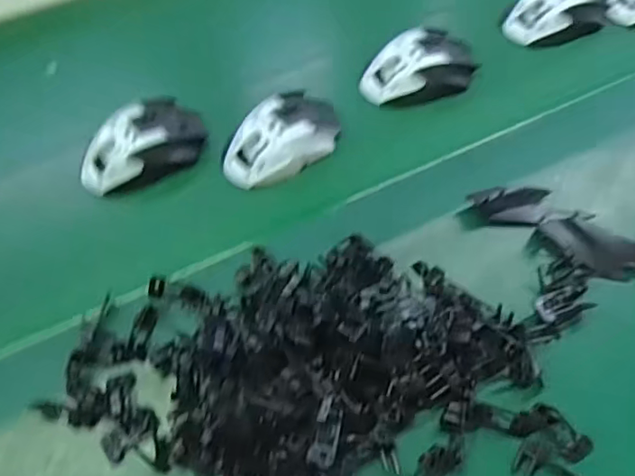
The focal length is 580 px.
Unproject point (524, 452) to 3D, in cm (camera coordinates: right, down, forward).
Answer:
(13.7, 14.2, 39.6)

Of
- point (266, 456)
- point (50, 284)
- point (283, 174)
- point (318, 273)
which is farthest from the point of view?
point (50, 284)

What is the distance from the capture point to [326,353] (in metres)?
0.41

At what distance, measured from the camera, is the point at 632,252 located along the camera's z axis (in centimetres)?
47.8

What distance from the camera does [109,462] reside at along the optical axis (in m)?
0.38

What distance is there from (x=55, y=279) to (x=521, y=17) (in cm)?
63.0

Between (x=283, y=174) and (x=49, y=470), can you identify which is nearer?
(x=49, y=470)

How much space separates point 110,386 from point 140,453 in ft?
0.16

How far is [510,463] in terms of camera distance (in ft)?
1.31

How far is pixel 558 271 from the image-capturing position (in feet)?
1.53

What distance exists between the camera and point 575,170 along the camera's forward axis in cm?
52.2

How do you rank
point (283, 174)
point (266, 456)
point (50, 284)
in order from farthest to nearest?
point (50, 284), point (283, 174), point (266, 456)

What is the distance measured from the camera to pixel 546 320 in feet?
1.42

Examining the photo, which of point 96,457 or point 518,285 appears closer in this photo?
point 96,457

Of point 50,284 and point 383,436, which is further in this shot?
point 50,284

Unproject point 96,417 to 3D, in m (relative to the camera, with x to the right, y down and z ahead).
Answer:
(-0.151, 0.123, 0.393)

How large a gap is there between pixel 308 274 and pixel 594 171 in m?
0.27

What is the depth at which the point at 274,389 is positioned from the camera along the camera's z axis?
39.1 cm

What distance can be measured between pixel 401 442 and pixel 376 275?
0.12 m

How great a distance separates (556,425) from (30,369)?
402mm

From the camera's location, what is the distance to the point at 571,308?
44.7 cm

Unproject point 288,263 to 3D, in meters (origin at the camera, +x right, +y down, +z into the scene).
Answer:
(-0.022, 0.019, 0.438)

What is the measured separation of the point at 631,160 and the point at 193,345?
0.41 meters
